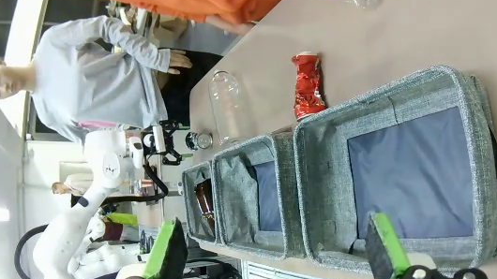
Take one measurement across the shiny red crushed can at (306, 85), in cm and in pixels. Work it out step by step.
Actual size: about 4.6 cm
Edges: (296, 87), (321, 83)
Size in pixels = sqrt((321 - 296)^2 + (87 - 83)^2) = 25 px
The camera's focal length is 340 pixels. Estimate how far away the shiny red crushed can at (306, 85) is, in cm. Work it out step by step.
Distance from the camera = focal length * actual size / size in pixels = 340 * 4.6 / 25 = 62.6 cm
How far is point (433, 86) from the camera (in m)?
0.372
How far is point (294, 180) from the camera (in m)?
0.563
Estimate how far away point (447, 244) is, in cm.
36.4
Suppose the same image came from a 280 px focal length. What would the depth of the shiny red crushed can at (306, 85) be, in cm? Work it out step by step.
Distance from the camera = focal length * actual size / size in pixels = 280 * 4.6 / 25 = 51.5 cm
